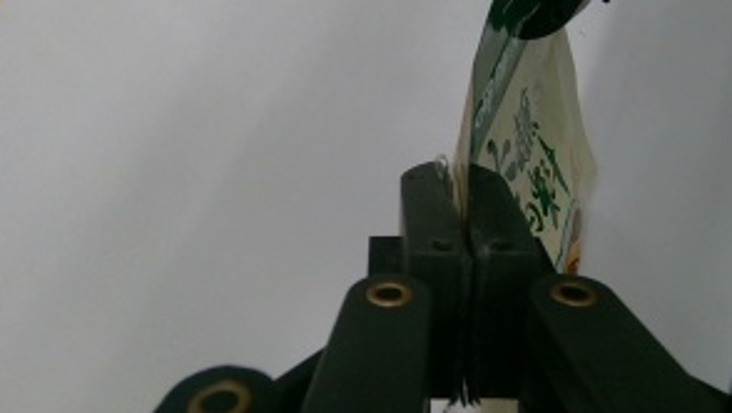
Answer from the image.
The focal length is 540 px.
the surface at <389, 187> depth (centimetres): 27.2
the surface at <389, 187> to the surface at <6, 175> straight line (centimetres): 20.9
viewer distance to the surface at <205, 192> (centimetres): 28.3
